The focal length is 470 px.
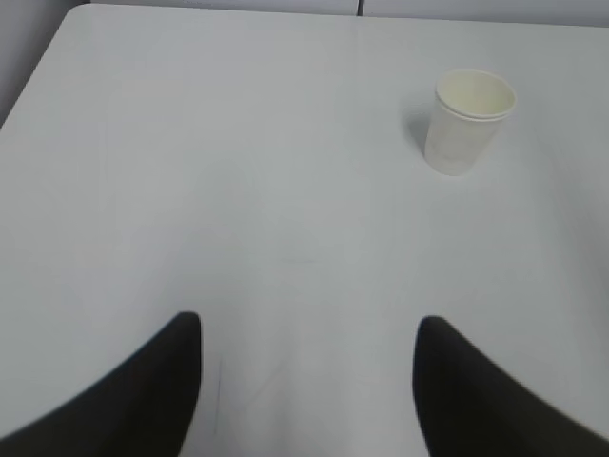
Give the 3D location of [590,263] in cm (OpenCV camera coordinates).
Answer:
(25.4, 4.5, 41.9)

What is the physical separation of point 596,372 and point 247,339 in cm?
26.5

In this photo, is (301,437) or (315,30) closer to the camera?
(301,437)

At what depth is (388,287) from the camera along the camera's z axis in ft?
1.30

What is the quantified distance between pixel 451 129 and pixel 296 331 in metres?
0.23

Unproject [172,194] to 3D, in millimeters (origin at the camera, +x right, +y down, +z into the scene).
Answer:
(-126, -17, 447)

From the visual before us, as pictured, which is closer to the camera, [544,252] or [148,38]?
[544,252]

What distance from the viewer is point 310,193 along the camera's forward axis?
456 millimetres

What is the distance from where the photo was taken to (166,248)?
16.11 inches

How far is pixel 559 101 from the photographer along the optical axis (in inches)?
22.26

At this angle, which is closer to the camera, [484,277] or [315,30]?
[484,277]

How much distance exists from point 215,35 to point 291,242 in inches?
13.63

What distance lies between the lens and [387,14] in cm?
68.6

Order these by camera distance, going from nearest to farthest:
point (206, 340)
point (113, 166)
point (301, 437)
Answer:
point (301, 437) → point (206, 340) → point (113, 166)

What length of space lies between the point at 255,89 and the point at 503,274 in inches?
13.37

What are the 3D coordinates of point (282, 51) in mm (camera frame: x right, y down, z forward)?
(-29, -208, 607)

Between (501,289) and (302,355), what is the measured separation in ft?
0.59

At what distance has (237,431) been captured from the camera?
320mm

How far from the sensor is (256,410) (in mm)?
329

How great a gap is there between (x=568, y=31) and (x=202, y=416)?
684 mm

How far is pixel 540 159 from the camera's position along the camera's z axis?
502 millimetres

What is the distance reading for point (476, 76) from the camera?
1.498ft

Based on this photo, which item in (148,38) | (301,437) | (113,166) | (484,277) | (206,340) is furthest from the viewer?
(148,38)
